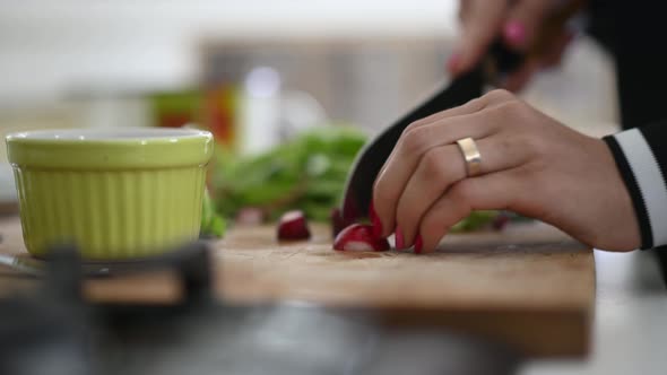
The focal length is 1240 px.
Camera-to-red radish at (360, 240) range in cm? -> It's roughly 59.1 cm from the lens.
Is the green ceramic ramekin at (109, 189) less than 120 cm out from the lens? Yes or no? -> Yes
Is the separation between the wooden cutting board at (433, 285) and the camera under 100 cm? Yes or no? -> Yes
